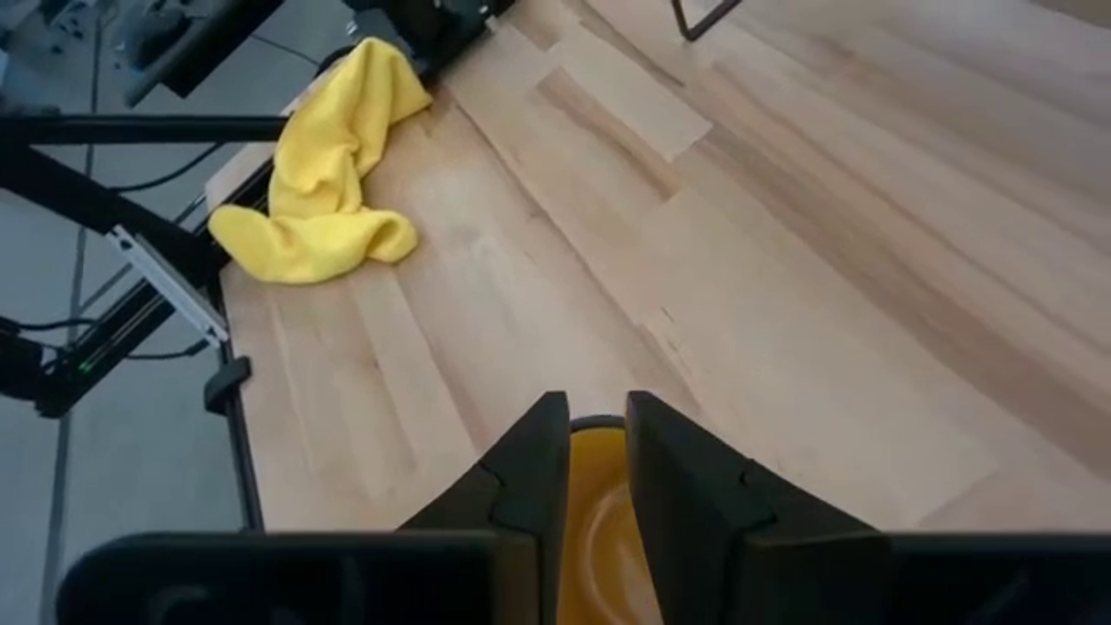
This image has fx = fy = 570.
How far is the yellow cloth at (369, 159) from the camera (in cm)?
57.7
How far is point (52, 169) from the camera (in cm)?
50.6
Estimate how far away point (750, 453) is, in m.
0.312
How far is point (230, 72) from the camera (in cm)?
91.3
